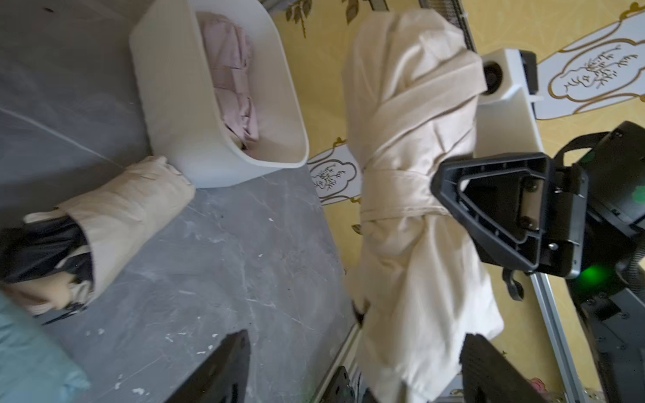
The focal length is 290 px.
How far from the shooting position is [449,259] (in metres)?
0.12

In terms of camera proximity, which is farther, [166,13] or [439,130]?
[166,13]

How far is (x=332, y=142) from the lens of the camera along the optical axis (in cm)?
71.6

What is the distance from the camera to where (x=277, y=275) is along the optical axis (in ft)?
1.66

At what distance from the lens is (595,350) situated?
0.23 meters

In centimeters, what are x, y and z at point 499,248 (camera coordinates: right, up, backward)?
(9.7, -2.4, -15.0)

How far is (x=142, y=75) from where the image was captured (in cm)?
37.4

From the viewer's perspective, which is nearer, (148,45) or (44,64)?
(44,64)

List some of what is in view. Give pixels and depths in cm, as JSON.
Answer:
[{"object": "pink folded umbrella", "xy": [233, 78], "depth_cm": 40.9}, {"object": "white storage box", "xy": [168, 83], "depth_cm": 34.0}]

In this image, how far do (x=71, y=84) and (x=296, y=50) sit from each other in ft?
1.59

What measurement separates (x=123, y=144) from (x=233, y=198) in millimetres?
158

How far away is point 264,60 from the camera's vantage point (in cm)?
45.4

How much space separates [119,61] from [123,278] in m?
0.25

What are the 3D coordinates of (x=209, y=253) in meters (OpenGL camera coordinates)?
(-0.150, -0.065, -0.412)

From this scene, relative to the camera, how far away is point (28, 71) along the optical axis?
0.30 meters

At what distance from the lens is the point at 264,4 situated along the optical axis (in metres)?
0.68

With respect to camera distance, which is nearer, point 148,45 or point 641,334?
point 641,334

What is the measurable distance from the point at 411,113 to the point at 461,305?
0.268 ft
